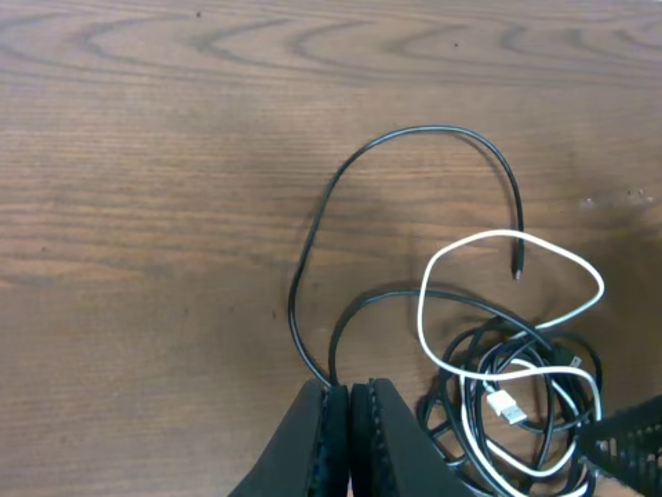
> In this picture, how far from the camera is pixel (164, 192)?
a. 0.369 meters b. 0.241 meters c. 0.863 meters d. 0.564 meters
a
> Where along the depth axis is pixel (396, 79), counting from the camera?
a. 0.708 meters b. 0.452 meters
b
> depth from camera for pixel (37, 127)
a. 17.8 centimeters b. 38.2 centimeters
b
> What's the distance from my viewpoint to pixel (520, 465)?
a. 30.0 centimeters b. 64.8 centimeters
a
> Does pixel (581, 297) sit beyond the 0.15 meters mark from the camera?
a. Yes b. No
a
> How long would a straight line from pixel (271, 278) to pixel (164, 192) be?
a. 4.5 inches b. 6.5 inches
a
